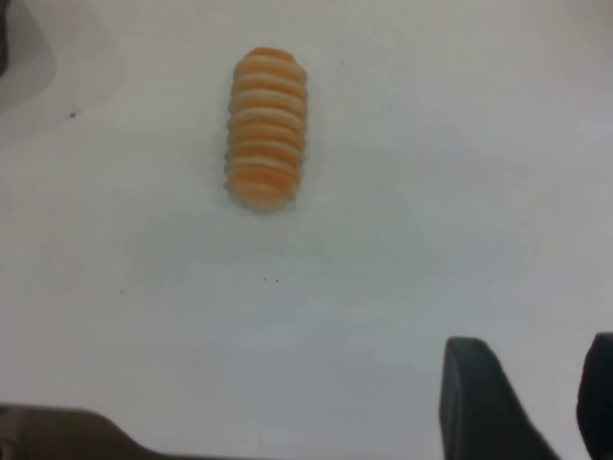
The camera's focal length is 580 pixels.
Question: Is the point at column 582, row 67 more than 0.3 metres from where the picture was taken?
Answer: yes

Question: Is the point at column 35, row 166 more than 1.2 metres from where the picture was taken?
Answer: no

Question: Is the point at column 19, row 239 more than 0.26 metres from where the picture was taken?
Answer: yes

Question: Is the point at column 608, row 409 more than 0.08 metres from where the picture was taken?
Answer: yes

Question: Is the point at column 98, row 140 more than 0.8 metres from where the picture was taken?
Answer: no

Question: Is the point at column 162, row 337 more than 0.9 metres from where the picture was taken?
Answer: no

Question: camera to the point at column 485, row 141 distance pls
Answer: 0.498 metres

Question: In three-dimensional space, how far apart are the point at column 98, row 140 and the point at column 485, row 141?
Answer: 0.328 metres

